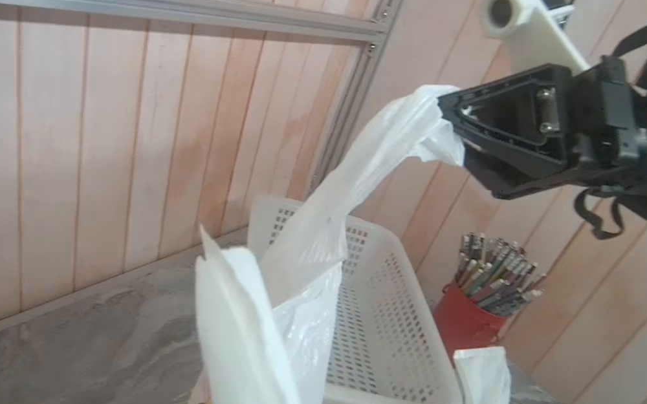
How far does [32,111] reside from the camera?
16.54 inches

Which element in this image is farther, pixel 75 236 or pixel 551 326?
pixel 551 326

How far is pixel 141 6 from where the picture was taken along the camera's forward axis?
1.357 ft

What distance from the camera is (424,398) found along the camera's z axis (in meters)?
0.543

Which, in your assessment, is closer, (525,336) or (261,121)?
(261,121)

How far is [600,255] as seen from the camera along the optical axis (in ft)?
2.436

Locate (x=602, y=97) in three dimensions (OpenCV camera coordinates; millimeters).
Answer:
(156, -56, 267)

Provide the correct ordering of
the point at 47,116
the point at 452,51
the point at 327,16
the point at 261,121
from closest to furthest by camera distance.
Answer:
1. the point at 47,116
2. the point at 327,16
3. the point at 261,121
4. the point at 452,51

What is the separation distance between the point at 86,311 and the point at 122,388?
0.118m

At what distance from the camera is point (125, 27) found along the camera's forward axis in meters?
0.458

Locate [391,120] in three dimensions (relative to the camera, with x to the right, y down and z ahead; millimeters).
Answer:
(37, -45, 258)

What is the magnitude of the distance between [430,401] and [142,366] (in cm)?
34.0

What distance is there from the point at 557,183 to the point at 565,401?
0.679 metres

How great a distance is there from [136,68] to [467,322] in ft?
1.865

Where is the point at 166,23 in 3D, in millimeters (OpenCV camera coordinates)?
(-192, -203, 500)

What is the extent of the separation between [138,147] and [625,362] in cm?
80.2

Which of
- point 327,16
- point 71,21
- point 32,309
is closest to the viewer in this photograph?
point 71,21

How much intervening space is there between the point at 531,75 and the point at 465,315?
466 millimetres

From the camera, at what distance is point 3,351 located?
1.494 ft

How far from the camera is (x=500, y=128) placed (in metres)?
0.285

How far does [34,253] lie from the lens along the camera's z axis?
0.502 metres

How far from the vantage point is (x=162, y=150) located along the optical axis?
59.0cm

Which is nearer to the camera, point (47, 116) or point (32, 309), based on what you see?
point (47, 116)
